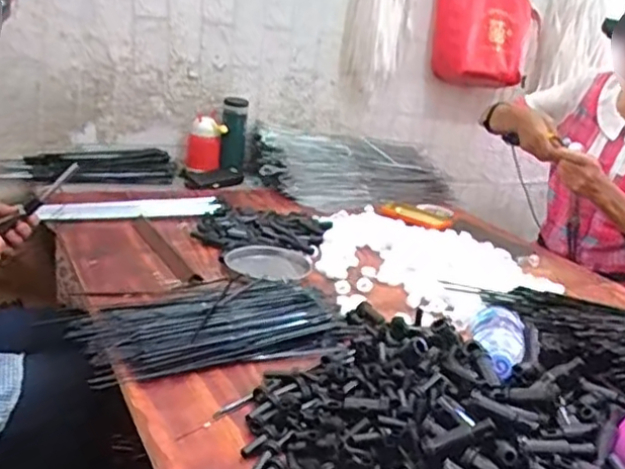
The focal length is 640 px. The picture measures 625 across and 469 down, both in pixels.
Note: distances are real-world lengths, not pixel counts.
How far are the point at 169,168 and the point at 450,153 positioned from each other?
2.766 feet

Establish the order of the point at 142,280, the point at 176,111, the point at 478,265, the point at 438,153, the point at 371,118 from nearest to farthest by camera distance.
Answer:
1. the point at 142,280
2. the point at 478,265
3. the point at 176,111
4. the point at 371,118
5. the point at 438,153

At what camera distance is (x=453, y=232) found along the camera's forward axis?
122.6 cm

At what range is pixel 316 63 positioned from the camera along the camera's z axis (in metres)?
1.560

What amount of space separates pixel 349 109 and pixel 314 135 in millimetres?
127

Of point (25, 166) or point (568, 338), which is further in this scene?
point (25, 166)

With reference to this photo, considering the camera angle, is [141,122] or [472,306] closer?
[472,306]

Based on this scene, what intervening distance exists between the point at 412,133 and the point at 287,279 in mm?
970

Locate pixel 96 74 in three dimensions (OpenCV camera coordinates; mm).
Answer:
(-470, -349, 1391)

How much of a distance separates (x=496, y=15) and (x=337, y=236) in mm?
833

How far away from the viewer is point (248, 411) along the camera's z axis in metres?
0.659

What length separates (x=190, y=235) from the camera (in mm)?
1109

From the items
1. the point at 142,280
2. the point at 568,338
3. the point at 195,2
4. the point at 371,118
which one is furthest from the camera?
the point at 371,118

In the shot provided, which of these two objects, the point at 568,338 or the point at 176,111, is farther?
the point at 176,111

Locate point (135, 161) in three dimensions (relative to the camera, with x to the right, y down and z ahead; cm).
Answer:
(-40.1, -16.6, 144.4)

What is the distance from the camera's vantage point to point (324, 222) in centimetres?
117.3

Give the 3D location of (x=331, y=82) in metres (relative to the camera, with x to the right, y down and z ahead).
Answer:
(0.047, -0.379, 1.589)

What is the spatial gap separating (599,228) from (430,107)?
556 millimetres

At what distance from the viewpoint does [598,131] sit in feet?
4.614

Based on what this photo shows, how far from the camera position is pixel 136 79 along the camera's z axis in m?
1.423

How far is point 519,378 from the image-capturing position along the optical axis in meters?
0.693

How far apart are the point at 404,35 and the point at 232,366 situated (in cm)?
110.1

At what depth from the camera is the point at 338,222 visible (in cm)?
120.6
